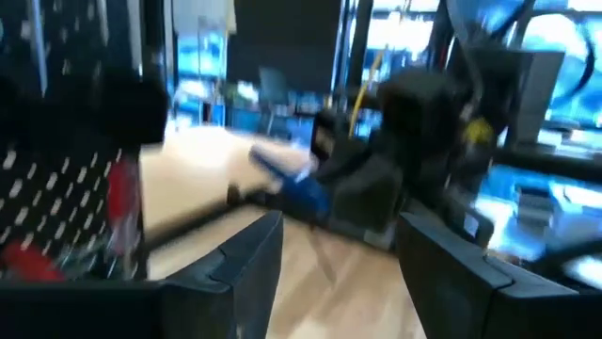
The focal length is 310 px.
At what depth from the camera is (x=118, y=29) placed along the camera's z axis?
0.966 feet

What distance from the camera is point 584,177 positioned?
661mm

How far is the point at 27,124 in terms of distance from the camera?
0.834 feet

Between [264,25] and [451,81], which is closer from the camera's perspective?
[451,81]

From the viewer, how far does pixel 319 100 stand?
3.392m

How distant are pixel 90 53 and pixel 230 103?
7.749 ft

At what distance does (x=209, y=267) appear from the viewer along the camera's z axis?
0.066 metres

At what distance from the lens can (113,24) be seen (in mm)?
290

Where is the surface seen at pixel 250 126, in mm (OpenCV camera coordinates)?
(-587, -511, 3383)

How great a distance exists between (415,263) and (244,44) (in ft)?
12.294

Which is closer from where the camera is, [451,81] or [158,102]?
[451,81]

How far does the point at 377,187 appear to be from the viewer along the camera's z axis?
0.212 meters

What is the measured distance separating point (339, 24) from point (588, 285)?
3150mm

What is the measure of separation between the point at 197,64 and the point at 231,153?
2947 mm

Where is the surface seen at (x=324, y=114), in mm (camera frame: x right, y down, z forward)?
(19, -55, 289)

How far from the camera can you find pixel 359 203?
21.9 cm

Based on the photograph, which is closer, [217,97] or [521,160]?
[521,160]

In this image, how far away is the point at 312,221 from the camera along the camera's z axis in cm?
66.7

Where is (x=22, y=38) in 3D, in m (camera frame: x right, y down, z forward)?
(-0.223, -0.107, 0.240)

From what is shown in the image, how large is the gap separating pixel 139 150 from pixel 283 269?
335 millimetres

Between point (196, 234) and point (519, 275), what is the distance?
57.6cm

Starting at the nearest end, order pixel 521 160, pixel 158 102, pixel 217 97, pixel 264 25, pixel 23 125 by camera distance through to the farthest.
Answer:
pixel 158 102, pixel 23 125, pixel 521 160, pixel 217 97, pixel 264 25

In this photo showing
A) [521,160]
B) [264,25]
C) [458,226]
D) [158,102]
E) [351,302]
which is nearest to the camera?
[458,226]
